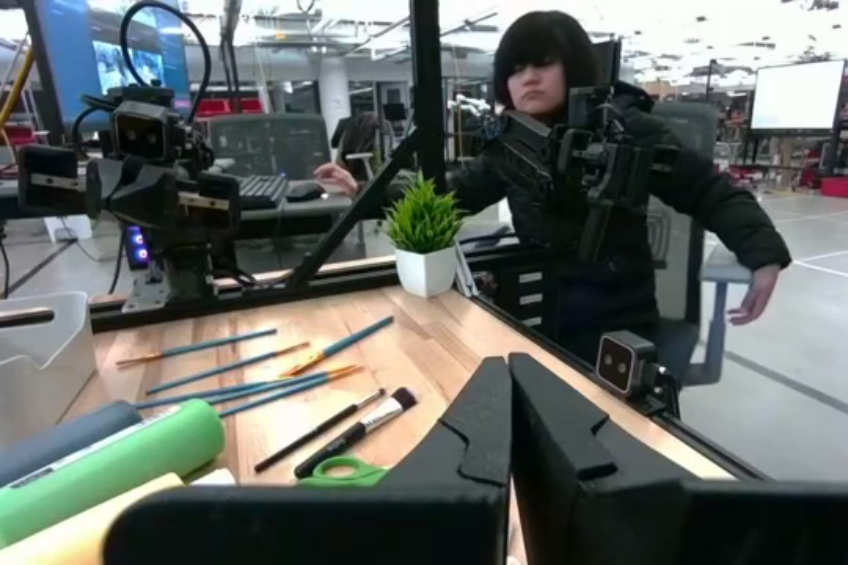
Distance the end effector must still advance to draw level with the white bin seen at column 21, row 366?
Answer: roughly 24.4 cm
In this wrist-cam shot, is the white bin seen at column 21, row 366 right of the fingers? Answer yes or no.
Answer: no
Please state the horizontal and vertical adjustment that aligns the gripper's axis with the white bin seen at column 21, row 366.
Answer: left by 34.5 cm, down by 13.3 cm
